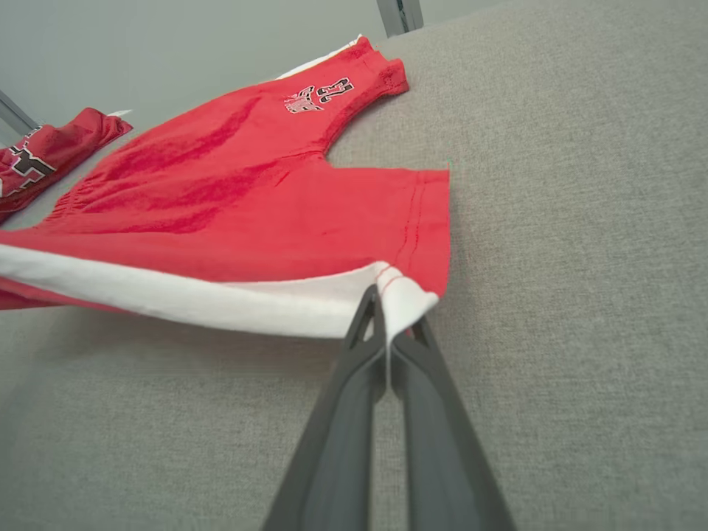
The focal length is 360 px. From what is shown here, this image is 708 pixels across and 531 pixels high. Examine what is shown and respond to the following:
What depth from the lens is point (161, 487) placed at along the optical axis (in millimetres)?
195

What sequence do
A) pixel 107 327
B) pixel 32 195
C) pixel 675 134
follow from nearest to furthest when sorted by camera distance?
pixel 675 134, pixel 107 327, pixel 32 195

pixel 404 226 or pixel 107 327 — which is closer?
pixel 404 226

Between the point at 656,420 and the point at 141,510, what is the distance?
0.810 feet

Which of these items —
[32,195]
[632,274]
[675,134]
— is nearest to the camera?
[632,274]

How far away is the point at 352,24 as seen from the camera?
2.415ft

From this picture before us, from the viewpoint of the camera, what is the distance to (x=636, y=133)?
18.8 cm

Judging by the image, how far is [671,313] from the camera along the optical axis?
138 mm

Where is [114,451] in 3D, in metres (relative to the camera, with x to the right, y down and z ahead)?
(-0.139, 0.108, 0.215)

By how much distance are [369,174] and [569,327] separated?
144 millimetres

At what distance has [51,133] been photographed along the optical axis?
0.466 meters

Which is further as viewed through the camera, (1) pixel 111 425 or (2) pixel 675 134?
(1) pixel 111 425

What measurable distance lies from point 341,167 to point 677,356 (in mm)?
213

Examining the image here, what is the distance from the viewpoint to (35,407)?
25.7 cm

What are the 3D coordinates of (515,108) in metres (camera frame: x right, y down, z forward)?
(0.107, -0.104, 0.233)

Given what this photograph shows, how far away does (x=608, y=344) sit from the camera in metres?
0.142

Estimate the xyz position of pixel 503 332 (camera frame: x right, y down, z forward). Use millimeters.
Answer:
(67, 30, 160)

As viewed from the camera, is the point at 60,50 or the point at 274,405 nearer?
the point at 274,405

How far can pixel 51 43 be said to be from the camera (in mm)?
835

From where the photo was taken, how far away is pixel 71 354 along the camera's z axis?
0.265 metres

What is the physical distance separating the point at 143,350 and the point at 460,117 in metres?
0.260

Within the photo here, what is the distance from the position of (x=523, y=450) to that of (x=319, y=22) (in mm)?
842

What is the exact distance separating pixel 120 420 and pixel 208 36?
0.836m
